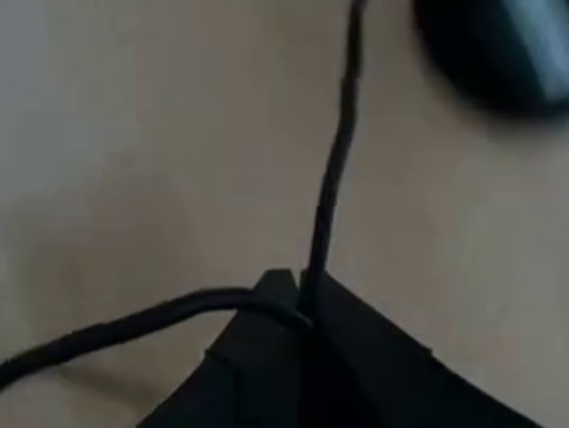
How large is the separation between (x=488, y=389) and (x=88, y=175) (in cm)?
11.8

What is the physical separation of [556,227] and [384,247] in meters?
0.051

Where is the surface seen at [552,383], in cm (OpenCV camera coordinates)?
(7.2, 4.5, 18.3)

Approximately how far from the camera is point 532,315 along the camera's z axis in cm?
18.3

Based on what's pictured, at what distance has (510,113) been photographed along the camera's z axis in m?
0.188

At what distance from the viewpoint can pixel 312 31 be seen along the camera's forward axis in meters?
0.176

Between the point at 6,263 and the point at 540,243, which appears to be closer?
the point at 6,263

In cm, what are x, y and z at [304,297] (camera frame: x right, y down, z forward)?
(0.3, 1.2, 9.4)

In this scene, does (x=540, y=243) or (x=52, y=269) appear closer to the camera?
(x=52, y=269)

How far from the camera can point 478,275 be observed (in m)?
0.181

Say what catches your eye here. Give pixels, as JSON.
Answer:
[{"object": "thin black cord", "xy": [336, 173]}]

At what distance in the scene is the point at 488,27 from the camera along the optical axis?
16.4 centimetres

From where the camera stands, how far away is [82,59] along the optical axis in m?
0.160

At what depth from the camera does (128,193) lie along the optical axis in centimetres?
16.1

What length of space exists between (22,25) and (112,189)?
0.047m

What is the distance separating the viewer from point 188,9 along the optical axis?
0.168 m

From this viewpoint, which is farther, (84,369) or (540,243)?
(540,243)

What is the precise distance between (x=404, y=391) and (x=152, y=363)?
103 millimetres
